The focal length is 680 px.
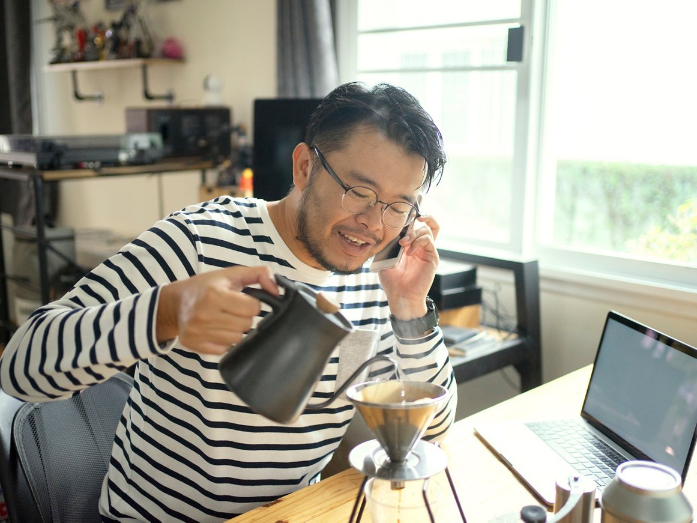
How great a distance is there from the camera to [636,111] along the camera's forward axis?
2107mm

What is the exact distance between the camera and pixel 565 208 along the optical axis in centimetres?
232

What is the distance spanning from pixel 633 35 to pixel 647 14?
0.23 ft

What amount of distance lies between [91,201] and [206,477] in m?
3.88

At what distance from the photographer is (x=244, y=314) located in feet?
2.76

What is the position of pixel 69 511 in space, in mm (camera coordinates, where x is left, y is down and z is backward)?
(515, 462, -1251)

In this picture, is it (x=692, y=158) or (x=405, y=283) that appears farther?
(x=692, y=158)

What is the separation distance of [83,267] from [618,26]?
2.50 m

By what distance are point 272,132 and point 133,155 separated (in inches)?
34.5

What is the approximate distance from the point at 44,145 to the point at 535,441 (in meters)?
2.36

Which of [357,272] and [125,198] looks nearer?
[357,272]

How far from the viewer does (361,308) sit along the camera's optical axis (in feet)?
4.64

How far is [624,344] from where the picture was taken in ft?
4.53

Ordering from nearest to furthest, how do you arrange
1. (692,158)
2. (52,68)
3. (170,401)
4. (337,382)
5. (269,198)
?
(337,382), (170,401), (692,158), (269,198), (52,68)

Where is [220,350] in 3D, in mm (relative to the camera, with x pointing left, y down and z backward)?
(160, 112, -848)

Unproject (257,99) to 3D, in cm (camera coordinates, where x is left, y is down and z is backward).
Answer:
(35, -62, -260)

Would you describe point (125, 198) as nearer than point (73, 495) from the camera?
No

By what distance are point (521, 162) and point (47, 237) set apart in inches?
79.2

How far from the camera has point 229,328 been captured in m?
0.84

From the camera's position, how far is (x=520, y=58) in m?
2.28

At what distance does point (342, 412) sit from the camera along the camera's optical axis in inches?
50.8

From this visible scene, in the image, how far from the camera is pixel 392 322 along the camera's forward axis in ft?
4.42

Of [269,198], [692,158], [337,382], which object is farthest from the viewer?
[269,198]
